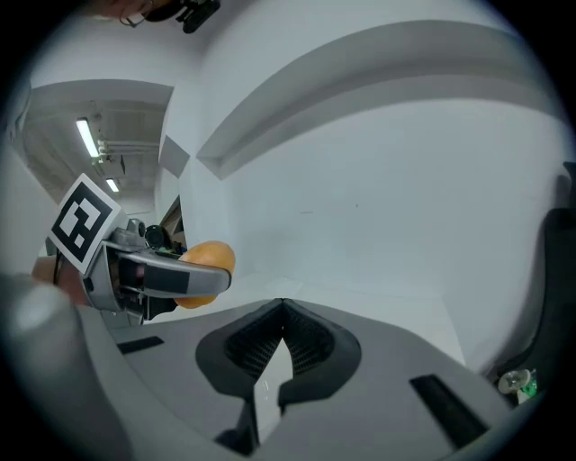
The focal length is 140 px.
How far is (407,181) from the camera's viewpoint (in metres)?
0.283

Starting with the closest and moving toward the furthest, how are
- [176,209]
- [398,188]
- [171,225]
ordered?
1. [398,188]
2. [176,209]
3. [171,225]

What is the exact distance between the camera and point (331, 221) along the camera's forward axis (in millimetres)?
434

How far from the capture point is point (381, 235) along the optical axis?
349mm

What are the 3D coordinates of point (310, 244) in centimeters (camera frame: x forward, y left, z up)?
(49.7, -8.1, -5.2)

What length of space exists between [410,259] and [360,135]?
389 mm

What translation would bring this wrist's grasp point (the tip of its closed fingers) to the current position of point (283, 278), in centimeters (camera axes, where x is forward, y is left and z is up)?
(50.2, 1.7, -17.0)

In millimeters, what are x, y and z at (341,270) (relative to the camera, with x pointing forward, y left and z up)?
(438, -182, -137)

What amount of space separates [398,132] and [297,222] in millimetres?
439

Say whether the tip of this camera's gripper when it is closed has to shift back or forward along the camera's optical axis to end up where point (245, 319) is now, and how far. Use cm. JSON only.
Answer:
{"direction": "back", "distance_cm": 3.0}

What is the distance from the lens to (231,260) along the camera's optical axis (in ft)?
0.492

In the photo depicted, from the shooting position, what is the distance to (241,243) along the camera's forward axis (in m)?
0.771

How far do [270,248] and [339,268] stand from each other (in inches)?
12.76

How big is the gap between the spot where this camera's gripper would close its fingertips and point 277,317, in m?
0.018

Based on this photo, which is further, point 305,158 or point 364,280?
point 305,158

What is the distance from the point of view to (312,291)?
1.547ft

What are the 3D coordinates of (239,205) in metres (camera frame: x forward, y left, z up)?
(0.721, 0.267, 0.137)

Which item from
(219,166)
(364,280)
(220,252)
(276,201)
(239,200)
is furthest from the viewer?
(219,166)

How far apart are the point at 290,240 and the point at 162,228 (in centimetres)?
138.2

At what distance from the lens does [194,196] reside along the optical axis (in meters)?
0.694

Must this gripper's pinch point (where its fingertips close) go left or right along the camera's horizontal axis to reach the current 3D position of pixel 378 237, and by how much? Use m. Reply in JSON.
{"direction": "right", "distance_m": 0.269}

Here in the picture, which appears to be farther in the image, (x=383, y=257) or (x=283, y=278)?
(x=283, y=278)

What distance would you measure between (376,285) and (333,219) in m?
0.258

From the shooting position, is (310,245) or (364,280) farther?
(310,245)

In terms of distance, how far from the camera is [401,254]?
1.043ft

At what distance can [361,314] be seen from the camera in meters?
0.310

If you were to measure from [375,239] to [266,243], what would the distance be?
45.5 cm
